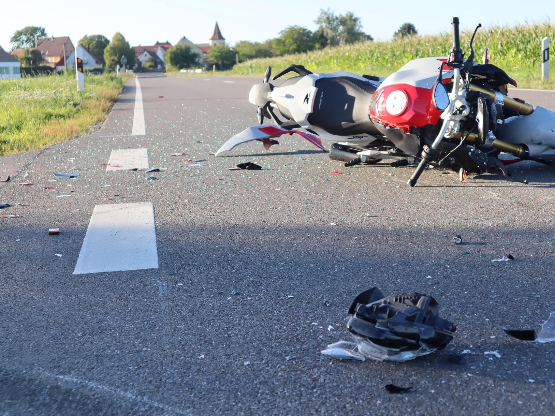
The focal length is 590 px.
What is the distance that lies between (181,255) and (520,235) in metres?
1.98

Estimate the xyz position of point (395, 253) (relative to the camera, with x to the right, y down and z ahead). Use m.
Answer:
(0.65, 0.25, 3.25)

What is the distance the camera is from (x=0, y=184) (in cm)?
553

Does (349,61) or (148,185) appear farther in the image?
(349,61)

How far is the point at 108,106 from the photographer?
1488cm

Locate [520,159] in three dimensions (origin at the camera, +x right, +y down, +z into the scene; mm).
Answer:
(2014, -406, 4849)

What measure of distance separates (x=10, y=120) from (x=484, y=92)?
367 inches

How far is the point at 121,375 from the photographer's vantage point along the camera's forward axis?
2102mm

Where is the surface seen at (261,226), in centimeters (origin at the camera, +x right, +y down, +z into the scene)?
(-11, 12, 389)

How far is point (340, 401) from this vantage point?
1.88m

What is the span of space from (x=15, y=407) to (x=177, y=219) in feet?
7.57

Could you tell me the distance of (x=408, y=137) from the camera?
460 cm

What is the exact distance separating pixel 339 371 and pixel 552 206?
2.67 meters

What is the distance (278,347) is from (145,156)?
4.96 m

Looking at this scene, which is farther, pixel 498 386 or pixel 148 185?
pixel 148 185

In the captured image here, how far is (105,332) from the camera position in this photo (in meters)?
2.45

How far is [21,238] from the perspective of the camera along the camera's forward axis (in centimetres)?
382

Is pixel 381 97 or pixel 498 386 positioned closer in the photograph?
pixel 498 386

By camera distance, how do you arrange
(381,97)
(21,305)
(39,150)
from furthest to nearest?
1. (39,150)
2. (381,97)
3. (21,305)

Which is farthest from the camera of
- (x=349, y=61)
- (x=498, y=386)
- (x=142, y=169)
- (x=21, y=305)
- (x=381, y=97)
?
(x=349, y=61)

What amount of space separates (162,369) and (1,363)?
24.7 inches

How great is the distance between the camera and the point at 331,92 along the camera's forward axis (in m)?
5.18

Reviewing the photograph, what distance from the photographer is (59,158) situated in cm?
689
